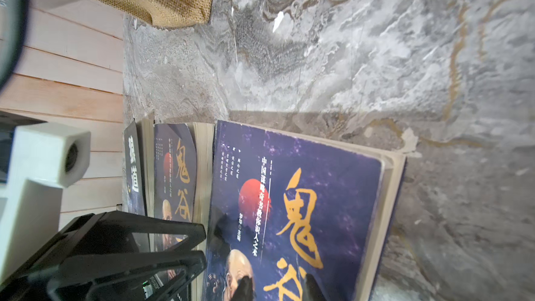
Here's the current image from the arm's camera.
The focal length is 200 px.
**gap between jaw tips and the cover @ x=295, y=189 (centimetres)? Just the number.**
4.9

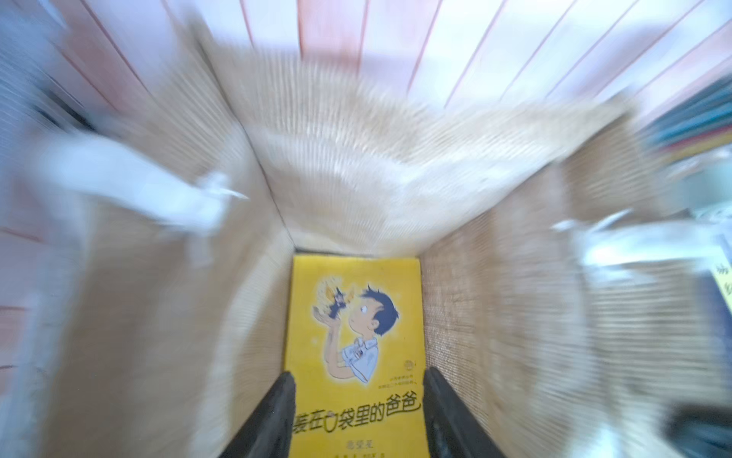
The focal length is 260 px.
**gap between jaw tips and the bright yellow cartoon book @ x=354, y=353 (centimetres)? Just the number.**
18.0

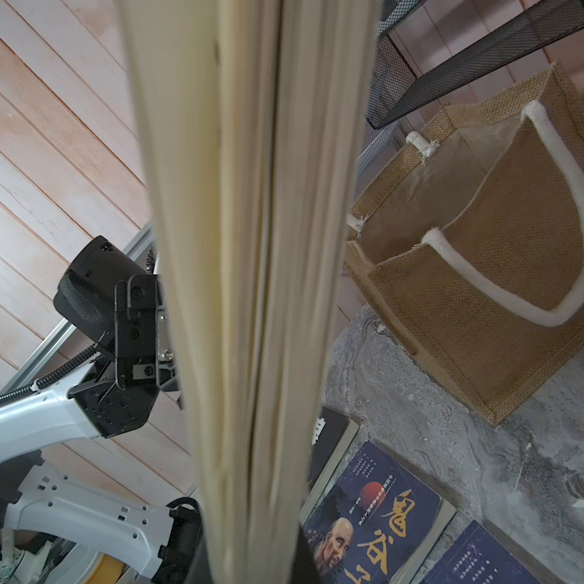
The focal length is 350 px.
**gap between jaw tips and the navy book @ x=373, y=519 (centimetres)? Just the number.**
39.8

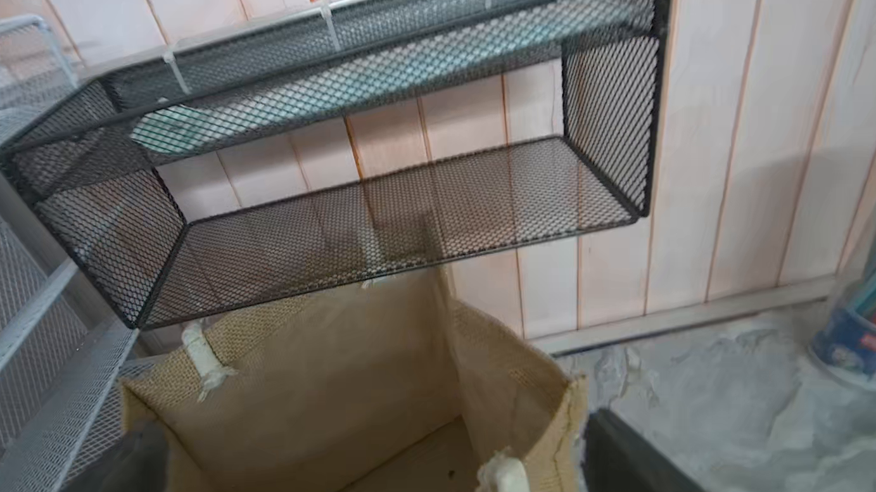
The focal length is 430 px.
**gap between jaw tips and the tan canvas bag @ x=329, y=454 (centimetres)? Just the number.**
30.0

